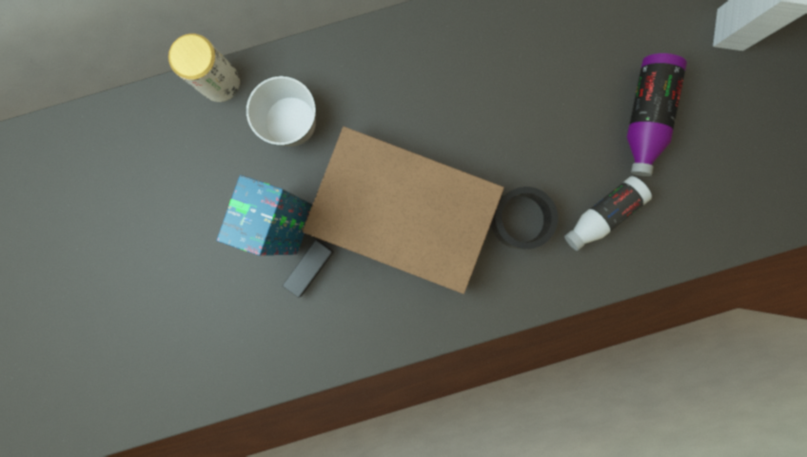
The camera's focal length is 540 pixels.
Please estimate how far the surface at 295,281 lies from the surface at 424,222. 22.4cm
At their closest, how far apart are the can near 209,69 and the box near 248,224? 17.7cm
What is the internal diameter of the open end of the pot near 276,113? 9.9cm
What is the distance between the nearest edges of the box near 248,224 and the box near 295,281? 1.4cm
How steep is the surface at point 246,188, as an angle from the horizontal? 0°
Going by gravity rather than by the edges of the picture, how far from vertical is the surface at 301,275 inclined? 90°
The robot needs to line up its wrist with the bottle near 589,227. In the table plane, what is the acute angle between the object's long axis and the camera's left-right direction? 38°
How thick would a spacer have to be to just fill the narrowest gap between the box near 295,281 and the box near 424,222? 0.6cm
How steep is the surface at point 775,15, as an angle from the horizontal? 90°
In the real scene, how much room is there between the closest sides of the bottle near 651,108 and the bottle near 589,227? 0.7cm
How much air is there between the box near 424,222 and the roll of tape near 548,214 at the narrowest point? 0.4cm
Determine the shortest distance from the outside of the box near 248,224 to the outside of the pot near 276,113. 6.8cm
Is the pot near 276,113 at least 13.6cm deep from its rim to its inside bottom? no
